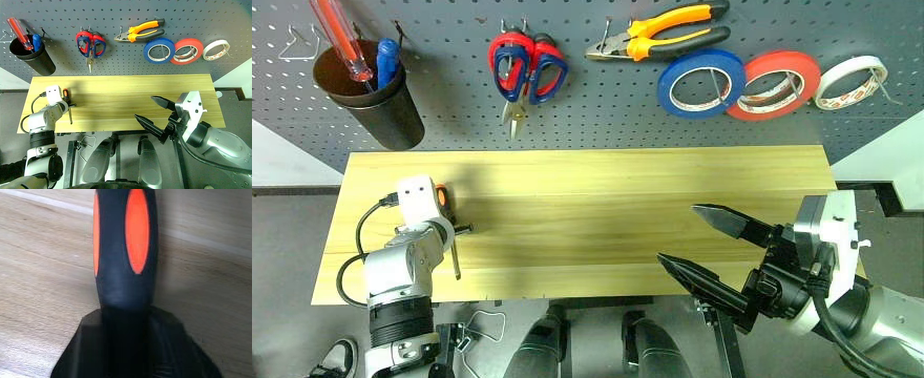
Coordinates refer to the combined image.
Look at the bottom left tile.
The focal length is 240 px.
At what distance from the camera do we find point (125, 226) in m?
0.09

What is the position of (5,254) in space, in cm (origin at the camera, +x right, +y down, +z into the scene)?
(-5.9, -1.4, 11.4)

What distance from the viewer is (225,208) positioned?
121 mm

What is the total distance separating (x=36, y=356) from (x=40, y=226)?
62mm

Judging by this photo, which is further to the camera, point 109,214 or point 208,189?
point 208,189

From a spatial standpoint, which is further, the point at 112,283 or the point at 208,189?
the point at 208,189

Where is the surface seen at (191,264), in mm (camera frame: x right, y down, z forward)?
(30, -9, 115)

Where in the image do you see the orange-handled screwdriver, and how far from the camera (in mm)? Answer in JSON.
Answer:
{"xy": [125, 263], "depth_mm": 87}

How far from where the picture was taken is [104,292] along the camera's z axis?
0.09 metres

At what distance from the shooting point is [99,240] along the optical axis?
0.09 m

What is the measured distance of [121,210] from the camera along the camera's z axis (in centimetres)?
8.8

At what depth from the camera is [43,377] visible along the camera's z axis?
0.342ft

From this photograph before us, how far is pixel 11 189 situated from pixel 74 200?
0.109ft

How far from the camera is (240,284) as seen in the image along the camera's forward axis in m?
0.12

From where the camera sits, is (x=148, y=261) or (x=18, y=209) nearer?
(x=148, y=261)

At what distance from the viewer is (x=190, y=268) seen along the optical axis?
0.377 feet
